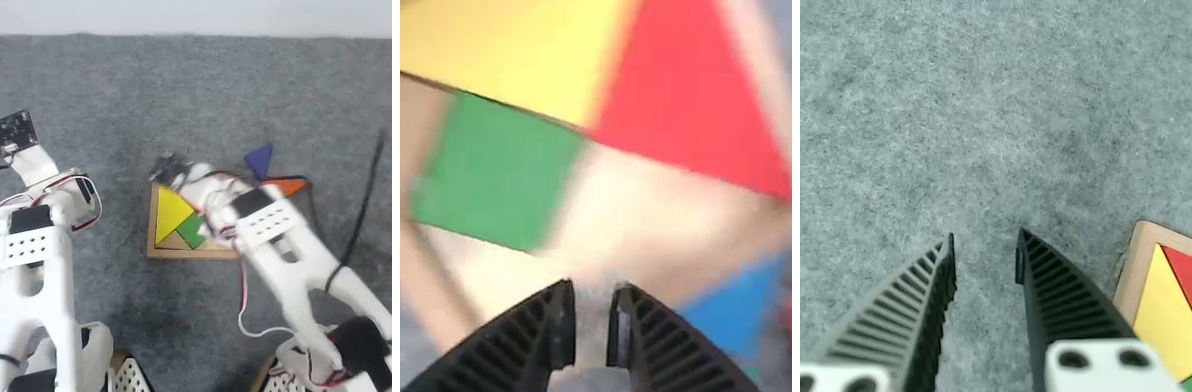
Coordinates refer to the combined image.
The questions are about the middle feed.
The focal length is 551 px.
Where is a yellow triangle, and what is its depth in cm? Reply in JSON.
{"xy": [515, 26], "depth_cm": 14.2}
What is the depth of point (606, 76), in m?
0.149
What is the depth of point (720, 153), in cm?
15.9
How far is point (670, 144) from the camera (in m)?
0.155
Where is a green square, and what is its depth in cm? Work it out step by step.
Pixel: (492, 168)
Edge pixels: (469, 236), (521, 112)
Size in pixels = sqrt((521 - 469)^2 + (236 - 112)^2) = 134 px
Physical size: about 3.6 cm
Distance from the camera = focal length * physical size / size in pixels = 551 * 3.6 / 134 = 14.8 cm
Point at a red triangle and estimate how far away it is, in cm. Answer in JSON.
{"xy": [693, 100], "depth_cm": 15.5}
